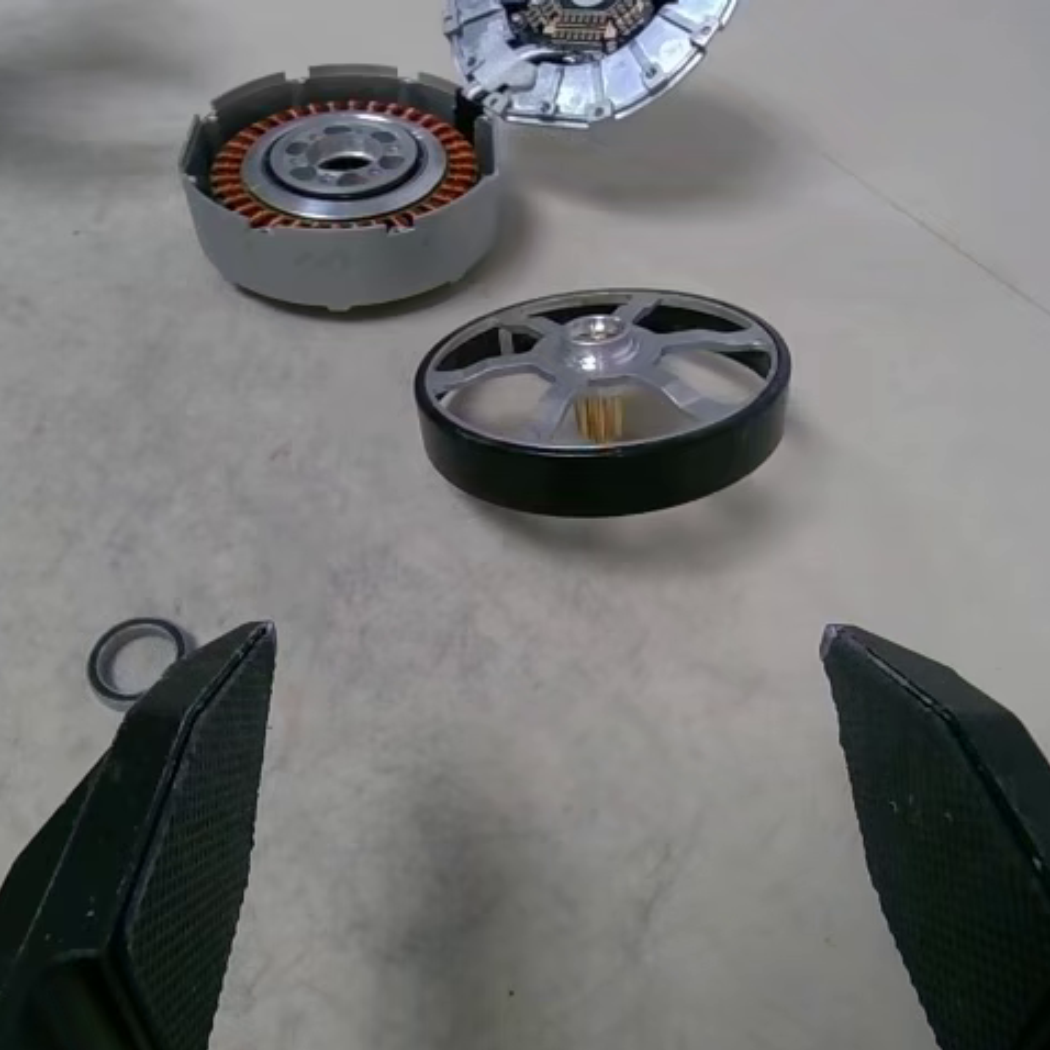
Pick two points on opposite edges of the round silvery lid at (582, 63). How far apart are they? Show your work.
Real size: about 6.9 cm
Opposite edges: (458, 63), (697, 63)
Apparent size = 697 - 458 = 239 px
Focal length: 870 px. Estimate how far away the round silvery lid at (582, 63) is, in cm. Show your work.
Depth = focal length * real size / apparent size = 870 * 6.9 / 239 = 25.1 cm
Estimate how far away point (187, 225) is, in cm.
25.6
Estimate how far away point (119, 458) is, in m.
0.195
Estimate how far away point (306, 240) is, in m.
0.211
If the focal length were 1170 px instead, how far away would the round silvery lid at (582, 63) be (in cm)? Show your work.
Depth = focal length * real size / apparent size = 1170 * 6.9 / 239 = 33.8 cm
